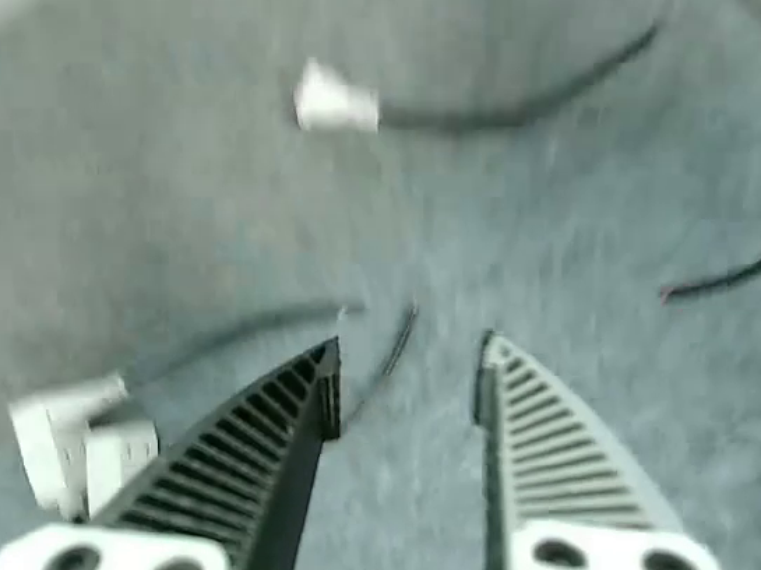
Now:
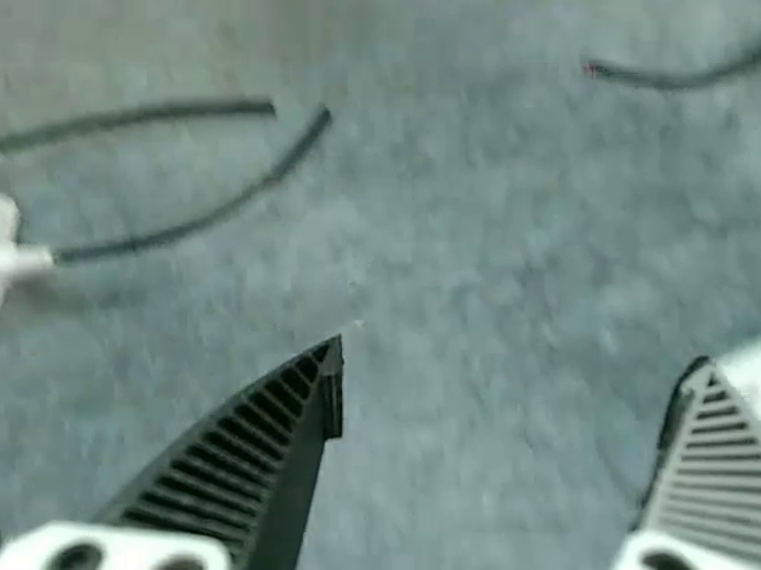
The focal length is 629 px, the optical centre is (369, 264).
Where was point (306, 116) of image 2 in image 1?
[395, 316]
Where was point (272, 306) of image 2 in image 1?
[405, 502]
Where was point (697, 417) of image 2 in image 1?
on the gripper
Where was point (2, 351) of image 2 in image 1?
hidden
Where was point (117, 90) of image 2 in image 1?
[219, 304]
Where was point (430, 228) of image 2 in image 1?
hidden
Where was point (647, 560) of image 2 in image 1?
on the gripper
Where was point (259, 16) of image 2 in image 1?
[332, 219]
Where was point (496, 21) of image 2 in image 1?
[557, 204]
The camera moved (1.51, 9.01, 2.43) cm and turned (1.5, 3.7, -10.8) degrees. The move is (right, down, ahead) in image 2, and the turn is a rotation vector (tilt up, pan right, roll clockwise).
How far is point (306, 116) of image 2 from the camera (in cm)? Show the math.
Match in image 1: (395, 316)
Lens distortion: small
Corrected for the turn = (395, 316) rotated by (-1.5, -3.7, 10.8) degrees = (343, 333)
Disparity in y = 333 - 116 = 217 px
Pixels from centre = 333 - 264 = 69 px
Depth = (focal length * move down - pixels from centre * move ahead) / disparity = (629 * 9.01 - 69 * 2.43) / 217 = (5667.29 - 167.67) / 217 = 5499.62 / 217 = 25.3 cm
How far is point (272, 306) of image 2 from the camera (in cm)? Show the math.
Match in image 1: (405, 502)
Lens distortion: small
Corrected for the turn = (405, 502) rotated by (-1.5, -3.7, 10.8) degrees = (317, 520)
Disparity in y = 520 - 306 = 214 px
Pixels from centre = 520 - 264 = 256 px
Depth = (focal length * move down - pixels from centre * move ahead) / disparity = (629 * 9.01 - 256 * 2.43) / 214 = (5667.29 - 622.08) / 214 = 5045.21 / 214 = 23.6 cm
